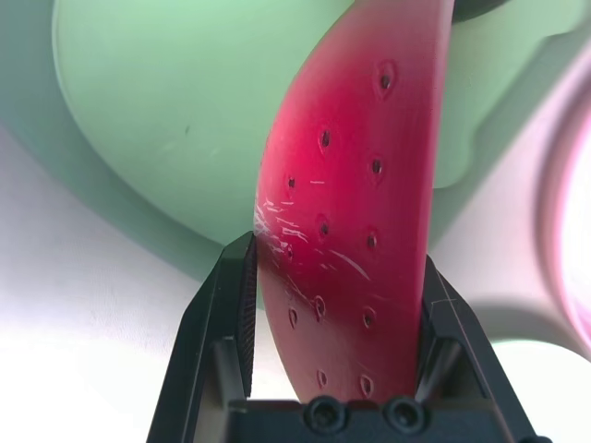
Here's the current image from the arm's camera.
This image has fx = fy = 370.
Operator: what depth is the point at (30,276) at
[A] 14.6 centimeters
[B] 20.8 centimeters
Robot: [A] 14.6 centimeters
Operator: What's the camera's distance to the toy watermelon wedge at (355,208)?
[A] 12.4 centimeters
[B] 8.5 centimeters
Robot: [B] 8.5 centimeters
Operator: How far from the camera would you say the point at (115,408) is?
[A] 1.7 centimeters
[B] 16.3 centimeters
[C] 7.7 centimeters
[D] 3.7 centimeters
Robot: [B] 16.3 centimeters
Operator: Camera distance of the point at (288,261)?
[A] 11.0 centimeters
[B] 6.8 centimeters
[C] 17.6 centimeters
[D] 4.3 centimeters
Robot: [A] 11.0 centimeters
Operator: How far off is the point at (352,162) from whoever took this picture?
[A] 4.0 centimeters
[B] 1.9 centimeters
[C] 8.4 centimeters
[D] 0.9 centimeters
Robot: [C] 8.4 centimeters
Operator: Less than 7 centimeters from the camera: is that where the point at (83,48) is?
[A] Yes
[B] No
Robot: [B] No
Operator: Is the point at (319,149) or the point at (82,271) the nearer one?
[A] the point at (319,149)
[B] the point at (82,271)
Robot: [A] the point at (319,149)
